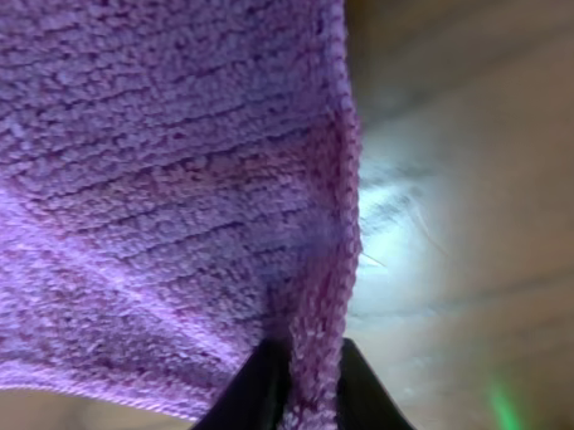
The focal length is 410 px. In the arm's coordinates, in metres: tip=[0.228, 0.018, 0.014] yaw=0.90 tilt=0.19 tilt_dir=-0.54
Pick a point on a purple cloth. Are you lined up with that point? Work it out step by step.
Purple cloth: at (132, 143)
Where the gripper would land: (302, 369)
Error right in the image: about -0.034 m
Error up in the image: about 0.048 m
Image right, in the arm's axes = (cos(yaw), sin(yaw)) = (cos(0.90), sin(0.90)) = (0.622, 0.783)
Image up, in the arm's axes = (-sin(yaw), cos(yaw)) = (-0.783, 0.622)
Move = error right * image right + error up * image up = -0.034 * (0.622, 0.783) + 0.048 * (-0.783, 0.622) = (-0.059, 0.003) m
New position = tip + move = (0.228, 0.018) + (-0.059, 0.003) = (0.169, 0.021) m
Length of the move = sqrt((-0.059)^2 + 0.003^2) = 0.059 m
Lined up (within 0.02 m)? 0.059 >= 0.02, so no
